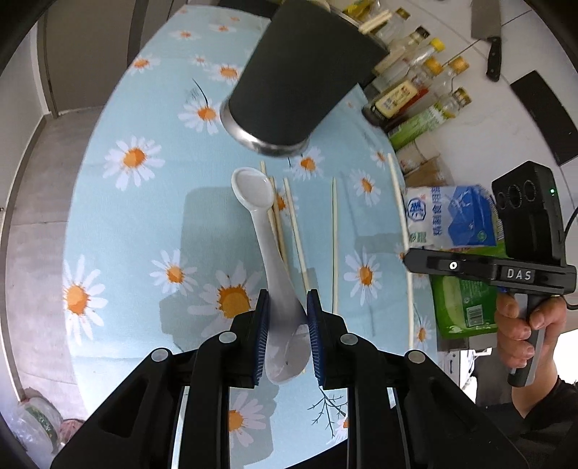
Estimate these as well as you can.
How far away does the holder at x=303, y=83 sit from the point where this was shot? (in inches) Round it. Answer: 6 in
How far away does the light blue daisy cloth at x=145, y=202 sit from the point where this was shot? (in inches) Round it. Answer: 6 in
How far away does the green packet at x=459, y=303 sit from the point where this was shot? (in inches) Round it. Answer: 11 in
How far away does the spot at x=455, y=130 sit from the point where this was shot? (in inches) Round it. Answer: 12 in
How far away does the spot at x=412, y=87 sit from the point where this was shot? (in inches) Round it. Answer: 11 in
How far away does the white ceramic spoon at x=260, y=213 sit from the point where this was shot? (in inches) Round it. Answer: 5 in
